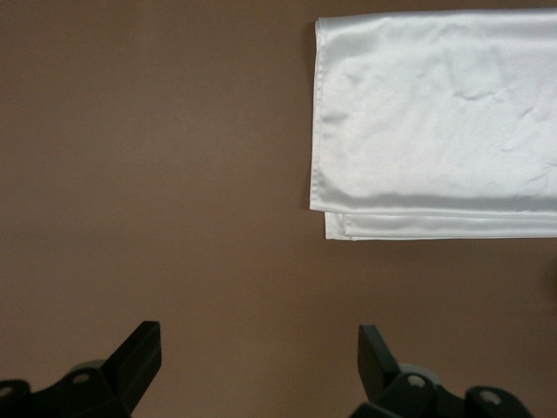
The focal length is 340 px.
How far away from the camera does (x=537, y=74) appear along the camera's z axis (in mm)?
531

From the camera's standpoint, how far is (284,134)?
56.8 centimetres

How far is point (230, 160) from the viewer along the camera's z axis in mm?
579

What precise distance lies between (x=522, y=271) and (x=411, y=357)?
24.8 cm

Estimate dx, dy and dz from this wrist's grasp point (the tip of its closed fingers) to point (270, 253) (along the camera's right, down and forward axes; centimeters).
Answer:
(-0.9, 1.1, 43.6)

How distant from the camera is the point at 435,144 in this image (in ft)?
1.820

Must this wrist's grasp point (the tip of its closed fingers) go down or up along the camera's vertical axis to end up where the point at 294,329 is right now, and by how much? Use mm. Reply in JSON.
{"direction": "down", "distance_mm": 153}

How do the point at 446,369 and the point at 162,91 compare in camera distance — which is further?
the point at 446,369

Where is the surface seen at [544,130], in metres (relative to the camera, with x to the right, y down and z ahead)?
(0.428, -0.134, 0.543)

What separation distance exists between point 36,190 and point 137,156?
0.659ft

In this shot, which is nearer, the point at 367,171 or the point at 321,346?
the point at 367,171

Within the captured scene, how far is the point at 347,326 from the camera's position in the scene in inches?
24.17

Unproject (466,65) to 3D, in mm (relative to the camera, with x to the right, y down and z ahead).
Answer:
(297, -235, 534)

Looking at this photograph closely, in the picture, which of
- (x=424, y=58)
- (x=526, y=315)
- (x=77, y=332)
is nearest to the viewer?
(x=424, y=58)

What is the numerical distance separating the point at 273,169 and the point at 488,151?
35.7cm

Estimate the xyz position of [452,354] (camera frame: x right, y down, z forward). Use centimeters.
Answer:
(31.5, 26.1, 61.4)

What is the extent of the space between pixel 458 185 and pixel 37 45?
2.442 ft

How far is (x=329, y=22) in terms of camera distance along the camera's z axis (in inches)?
20.69

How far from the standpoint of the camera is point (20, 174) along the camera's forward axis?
23.55 inches

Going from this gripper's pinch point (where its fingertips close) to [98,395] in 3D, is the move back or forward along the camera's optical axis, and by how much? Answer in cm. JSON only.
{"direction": "back", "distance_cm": 6.8}

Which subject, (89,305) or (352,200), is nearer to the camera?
(352,200)

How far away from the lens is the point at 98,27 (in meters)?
0.555

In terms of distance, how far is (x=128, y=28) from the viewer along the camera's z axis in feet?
1.816

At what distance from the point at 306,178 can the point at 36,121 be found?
48.0 cm

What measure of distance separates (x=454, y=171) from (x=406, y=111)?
0.130 meters

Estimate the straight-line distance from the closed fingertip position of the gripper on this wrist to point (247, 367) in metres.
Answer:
0.527

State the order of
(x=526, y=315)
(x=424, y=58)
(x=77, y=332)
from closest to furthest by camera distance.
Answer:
1. (x=424, y=58)
2. (x=526, y=315)
3. (x=77, y=332)
